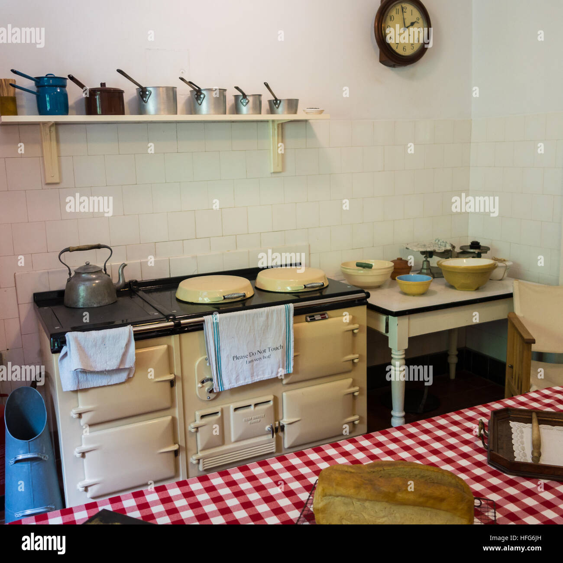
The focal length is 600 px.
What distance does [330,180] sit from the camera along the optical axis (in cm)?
354

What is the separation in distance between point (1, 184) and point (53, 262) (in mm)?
427

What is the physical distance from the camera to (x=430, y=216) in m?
3.94

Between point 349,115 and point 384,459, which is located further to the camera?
point 349,115

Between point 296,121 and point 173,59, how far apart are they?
29.8 inches

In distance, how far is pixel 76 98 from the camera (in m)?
2.84

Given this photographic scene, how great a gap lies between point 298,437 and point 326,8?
7.68 ft

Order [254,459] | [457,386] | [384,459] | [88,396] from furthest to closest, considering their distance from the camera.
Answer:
[457,386]
[254,459]
[88,396]
[384,459]

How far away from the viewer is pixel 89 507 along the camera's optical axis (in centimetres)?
128

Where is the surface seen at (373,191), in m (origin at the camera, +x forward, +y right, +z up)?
(3.70, 0.57, 0.55)

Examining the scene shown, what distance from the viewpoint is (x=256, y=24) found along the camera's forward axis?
3.19m

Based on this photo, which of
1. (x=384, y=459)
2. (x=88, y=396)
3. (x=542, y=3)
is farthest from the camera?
(x=542, y=3)

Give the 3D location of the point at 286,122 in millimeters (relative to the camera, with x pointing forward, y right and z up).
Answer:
(3336, 25, 885)

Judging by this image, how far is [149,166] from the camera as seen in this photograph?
305cm

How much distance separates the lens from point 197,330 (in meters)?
2.59

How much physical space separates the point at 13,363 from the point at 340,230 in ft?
6.36

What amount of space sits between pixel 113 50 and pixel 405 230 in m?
2.03

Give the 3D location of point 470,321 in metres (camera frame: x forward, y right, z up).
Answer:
(3.27, 1.03, -0.22)

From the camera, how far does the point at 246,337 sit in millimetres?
2656

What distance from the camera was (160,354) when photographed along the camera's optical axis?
8.22ft

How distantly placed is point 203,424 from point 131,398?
0.37 m

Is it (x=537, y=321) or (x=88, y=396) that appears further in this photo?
(x=537, y=321)

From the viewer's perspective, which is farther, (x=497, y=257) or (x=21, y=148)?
(x=497, y=257)
